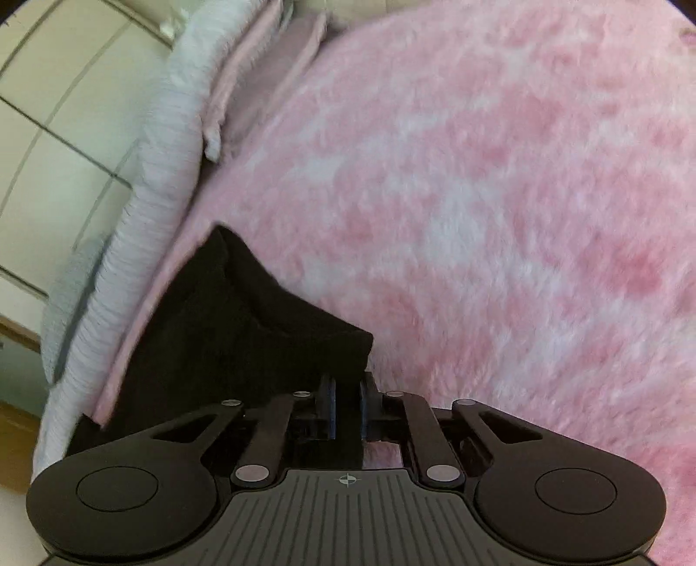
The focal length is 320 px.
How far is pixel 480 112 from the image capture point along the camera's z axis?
20.9 cm

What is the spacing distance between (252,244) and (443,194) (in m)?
0.228

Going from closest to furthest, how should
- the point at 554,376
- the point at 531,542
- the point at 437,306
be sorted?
the point at 531,542, the point at 554,376, the point at 437,306

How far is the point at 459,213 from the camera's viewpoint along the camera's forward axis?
0.186m

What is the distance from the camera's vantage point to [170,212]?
0.529 m

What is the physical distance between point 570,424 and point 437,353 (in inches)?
3.02

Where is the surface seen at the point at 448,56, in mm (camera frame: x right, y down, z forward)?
(110, -270, 270)

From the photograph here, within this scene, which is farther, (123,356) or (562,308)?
(123,356)

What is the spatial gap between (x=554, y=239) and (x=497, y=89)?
0.160 meters

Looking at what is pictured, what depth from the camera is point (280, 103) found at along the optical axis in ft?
1.749

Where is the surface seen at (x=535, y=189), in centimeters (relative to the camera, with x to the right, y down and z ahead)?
(10.7, -6.4, 15.5)

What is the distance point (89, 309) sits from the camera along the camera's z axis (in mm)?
517

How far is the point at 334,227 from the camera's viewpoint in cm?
26.6

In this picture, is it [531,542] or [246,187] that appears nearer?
[531,542]

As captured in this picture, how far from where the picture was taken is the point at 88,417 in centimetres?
46.4

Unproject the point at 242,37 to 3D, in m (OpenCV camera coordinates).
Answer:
(-0.211, -0.522, 0.457)

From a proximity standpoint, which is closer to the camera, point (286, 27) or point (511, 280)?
point (511, 280)

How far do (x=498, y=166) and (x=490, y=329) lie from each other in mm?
109

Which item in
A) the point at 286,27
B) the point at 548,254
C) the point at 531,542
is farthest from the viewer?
the point at 286,27

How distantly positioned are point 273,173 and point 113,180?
1660 millimetres

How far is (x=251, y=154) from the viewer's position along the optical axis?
50.0 cm

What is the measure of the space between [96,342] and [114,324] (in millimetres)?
64

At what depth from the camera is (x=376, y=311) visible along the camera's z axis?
0.650ft
